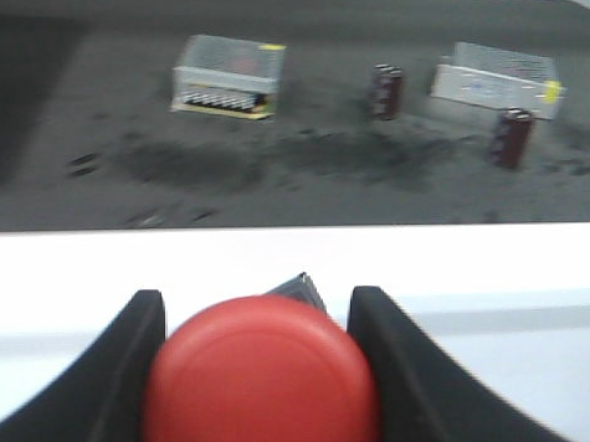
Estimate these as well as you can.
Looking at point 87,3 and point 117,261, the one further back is point 87,3.
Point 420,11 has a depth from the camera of 1010 mm.
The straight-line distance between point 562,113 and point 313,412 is 704 mm.
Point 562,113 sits 713 mm from the camera.
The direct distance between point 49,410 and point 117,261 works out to 303 mm.
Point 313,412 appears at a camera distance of 94 mm.
